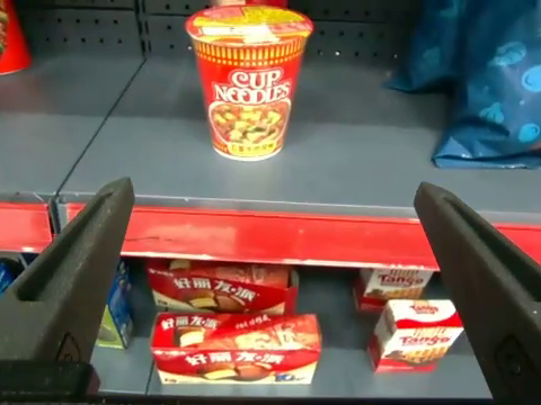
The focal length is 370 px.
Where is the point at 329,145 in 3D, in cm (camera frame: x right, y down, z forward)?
(5.5, -5.3, 35.2)

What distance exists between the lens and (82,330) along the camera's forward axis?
0.265 feet

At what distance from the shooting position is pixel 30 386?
0.06 m

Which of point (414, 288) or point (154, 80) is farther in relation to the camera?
point (414, 288)

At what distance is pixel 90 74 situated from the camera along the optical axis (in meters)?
0.44

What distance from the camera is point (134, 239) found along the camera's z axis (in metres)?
0.29

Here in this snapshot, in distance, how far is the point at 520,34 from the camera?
303 mm

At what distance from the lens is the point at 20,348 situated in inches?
2.41

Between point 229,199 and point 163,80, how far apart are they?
23.4cm

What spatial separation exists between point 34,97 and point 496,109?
0.45m

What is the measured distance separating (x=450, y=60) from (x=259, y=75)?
24.8 cm

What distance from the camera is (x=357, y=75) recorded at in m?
0.48

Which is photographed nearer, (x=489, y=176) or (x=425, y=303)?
(x=489, y=176)

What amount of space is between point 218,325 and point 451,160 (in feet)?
1.23

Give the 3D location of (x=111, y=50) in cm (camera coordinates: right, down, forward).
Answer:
(-21.6, -20.7, 49.2)

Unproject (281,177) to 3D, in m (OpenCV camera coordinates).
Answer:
(0.009, -0.021, 0.312)

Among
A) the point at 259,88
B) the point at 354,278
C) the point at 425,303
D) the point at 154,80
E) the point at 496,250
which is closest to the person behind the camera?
the point at 496,250

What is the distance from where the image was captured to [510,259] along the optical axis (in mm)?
92

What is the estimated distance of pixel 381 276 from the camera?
62.4 centimetres

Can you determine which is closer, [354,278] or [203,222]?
[203,222]

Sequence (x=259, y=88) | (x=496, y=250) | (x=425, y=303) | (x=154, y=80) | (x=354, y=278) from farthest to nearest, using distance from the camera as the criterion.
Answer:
(x=354, y=278) > (x=425, y=303) > (x=154, y=80) > (x=259, y=88) > (x=496, y=250)

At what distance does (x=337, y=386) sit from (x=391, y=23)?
0.54m

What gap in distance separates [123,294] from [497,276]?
24.25 inches
